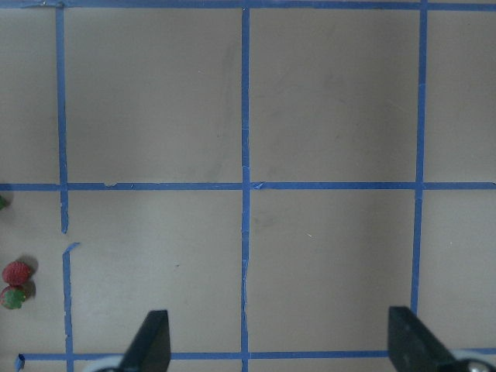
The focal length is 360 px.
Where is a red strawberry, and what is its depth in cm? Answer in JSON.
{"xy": [16, 273], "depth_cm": 46.9}
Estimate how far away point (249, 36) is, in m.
0.474
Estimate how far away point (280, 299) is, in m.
0.495
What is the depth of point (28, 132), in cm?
47.7
